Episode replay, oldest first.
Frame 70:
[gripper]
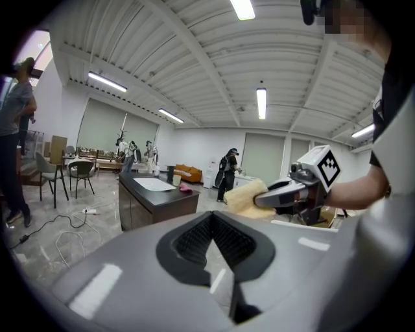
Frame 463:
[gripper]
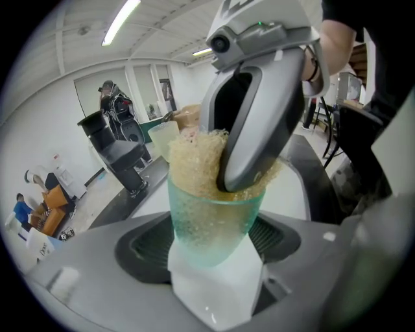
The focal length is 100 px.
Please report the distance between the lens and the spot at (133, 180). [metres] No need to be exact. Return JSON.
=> {"value_m": 0.2}
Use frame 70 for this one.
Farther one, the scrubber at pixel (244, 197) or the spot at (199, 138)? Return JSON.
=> {"value": "spot at (199, 138)"}
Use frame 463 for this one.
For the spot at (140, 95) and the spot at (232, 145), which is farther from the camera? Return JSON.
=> {"value": "spot at (140, 95)"}
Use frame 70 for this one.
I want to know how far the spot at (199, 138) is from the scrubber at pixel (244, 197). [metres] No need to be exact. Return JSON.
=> {"value_m": 4.6}
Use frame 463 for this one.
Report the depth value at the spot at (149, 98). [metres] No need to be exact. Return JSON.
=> {"value_m": 2.6}
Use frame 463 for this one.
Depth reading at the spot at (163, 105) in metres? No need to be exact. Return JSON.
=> {"value_m": 3.0}
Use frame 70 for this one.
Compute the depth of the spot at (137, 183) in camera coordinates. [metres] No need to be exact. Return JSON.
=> {"value_m": 0.7}
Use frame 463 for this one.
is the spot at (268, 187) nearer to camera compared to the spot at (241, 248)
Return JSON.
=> {"value": false}
